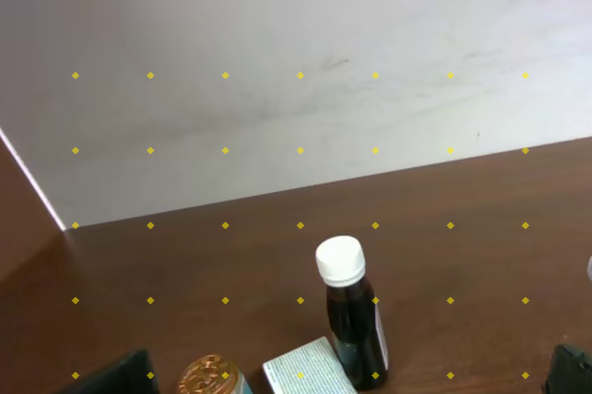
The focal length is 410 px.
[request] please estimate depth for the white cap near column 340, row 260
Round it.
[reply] 0.25 m
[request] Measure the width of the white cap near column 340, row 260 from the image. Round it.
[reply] 0.03 m
